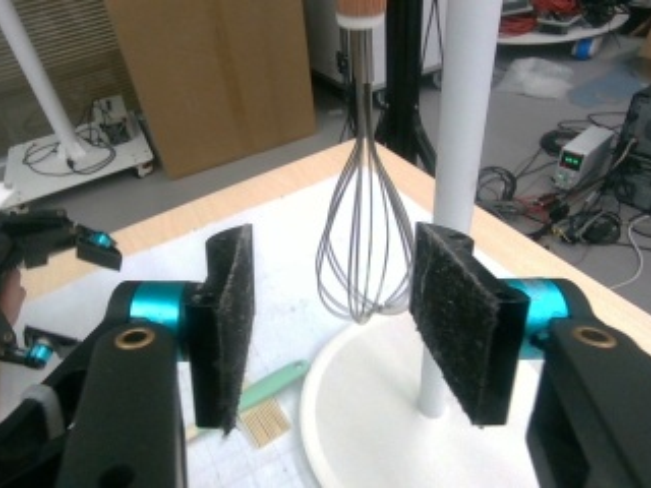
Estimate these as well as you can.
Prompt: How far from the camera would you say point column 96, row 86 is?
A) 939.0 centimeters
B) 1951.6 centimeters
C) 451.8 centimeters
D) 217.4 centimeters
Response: D) 217.4 centimeters

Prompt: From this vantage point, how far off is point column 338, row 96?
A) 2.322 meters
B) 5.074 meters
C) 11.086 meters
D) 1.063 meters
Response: A) 2.322 meters

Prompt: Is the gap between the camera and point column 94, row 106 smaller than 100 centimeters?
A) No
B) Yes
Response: A) No

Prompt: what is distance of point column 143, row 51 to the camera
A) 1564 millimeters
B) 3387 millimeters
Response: A) 1564 millimeters

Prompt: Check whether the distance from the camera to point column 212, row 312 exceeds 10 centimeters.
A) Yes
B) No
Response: B) No

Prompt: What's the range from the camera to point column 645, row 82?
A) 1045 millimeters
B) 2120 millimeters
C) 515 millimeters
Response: B) 2120 millimeters

